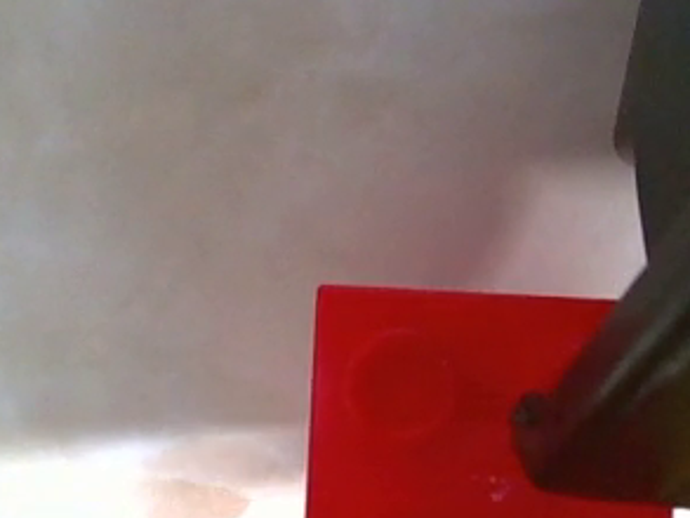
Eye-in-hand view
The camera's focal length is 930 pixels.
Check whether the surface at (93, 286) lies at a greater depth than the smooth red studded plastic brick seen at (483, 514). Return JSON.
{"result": true}

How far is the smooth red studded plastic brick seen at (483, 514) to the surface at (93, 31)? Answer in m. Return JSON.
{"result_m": 0.067}

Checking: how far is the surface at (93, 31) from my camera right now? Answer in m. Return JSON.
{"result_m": 0.105}

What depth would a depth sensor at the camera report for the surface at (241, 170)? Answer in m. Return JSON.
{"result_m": 0.109}

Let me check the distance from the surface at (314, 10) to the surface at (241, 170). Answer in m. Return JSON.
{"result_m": 0.020}

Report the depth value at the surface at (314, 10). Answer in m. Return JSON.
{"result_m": 0.104}

